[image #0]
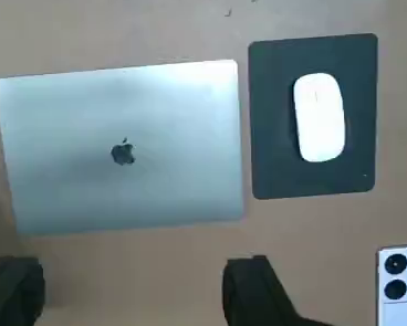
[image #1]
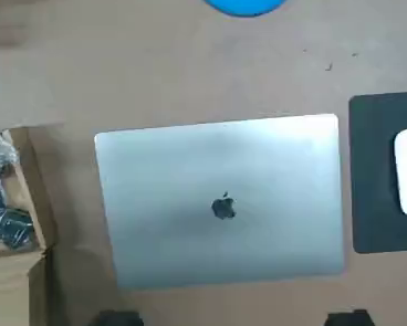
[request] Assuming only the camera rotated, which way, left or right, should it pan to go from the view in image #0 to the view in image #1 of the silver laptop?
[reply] left
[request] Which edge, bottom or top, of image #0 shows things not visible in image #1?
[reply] bottom
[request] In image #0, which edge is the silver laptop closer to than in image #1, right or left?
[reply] left
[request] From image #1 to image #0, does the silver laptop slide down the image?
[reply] no
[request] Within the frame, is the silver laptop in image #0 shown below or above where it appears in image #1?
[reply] above
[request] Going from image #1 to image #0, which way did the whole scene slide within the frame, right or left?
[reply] left
